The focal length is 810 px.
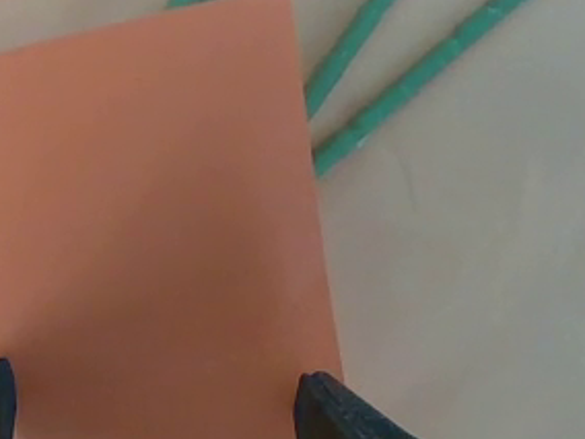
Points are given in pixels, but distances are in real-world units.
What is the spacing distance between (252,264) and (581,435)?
0.09 meters

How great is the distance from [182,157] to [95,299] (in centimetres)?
3.2

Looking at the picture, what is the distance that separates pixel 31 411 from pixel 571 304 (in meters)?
0.12

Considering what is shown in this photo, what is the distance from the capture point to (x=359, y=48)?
17.1 centimetres

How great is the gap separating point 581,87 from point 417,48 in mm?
36

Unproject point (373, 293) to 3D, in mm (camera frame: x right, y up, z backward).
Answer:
(17, -16, -178)

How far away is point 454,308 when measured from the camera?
0.18m

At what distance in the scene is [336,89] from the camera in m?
0.17

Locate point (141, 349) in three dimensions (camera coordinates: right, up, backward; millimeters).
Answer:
(-29, -25, -154)

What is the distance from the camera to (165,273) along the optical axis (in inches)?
6.04

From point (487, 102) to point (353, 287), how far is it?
0.05 meters

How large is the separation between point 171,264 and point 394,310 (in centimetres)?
5.2

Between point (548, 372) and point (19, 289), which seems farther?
point (548, 372)

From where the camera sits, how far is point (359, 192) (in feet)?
0.57

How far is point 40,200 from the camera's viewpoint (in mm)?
149

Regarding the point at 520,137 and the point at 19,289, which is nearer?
the point at 19,289

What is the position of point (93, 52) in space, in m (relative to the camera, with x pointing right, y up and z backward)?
(-0.037, 0.031, -0.148)

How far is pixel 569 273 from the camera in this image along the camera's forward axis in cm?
18.7

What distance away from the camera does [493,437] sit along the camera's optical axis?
0.19 meters

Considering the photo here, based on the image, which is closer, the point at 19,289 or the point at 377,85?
the point at 19,289

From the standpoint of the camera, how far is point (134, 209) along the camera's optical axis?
0.15 metres
